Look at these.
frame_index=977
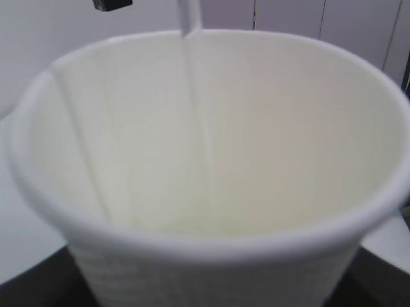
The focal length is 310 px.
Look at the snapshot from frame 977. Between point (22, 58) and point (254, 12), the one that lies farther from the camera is point (254, 12).
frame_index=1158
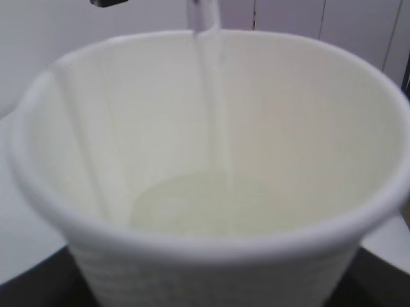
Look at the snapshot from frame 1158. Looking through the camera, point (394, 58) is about 224.3 centimeters away.
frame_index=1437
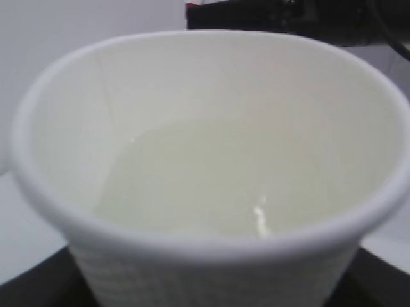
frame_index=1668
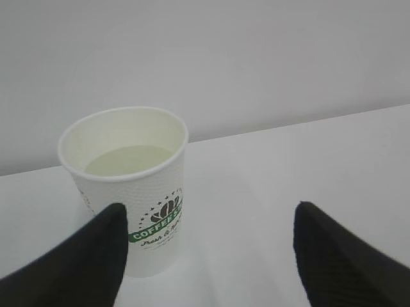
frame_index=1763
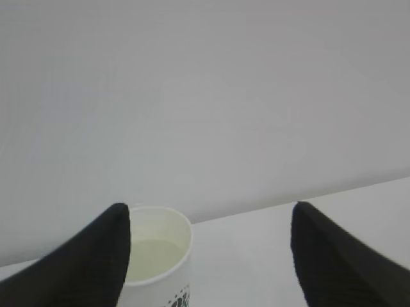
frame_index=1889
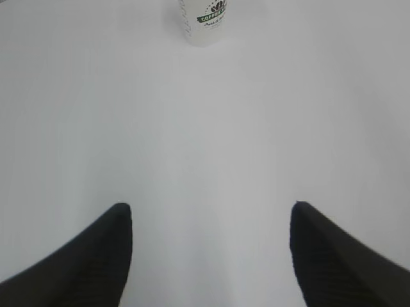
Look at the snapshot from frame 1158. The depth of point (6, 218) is 33.7 centimeters.
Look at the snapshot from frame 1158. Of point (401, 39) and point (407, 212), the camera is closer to point (407, 212).
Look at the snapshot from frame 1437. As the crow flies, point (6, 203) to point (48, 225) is 7.8 centimeters.
